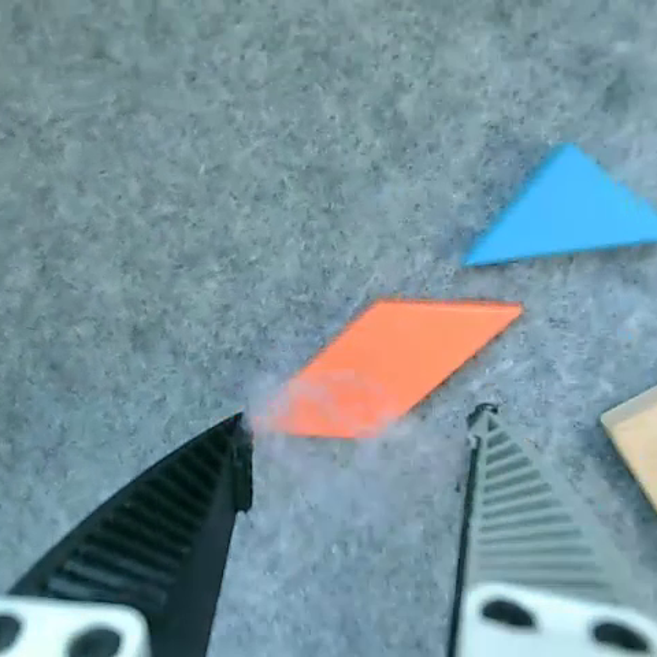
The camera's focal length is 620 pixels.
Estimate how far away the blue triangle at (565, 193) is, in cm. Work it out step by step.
True size: about 2.3 cm
Edges: (560, 146), (573, 251)
Apparent size = sqrt((573 - 560)^2 + (251 - 146)^2) = 106 px
Distance from the camera = focal length * true size / apparent size = 620 * 2.3 / 106 = 13.5 cm
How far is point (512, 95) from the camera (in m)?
0.14
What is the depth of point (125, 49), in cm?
15.2
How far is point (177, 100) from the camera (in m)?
0.15
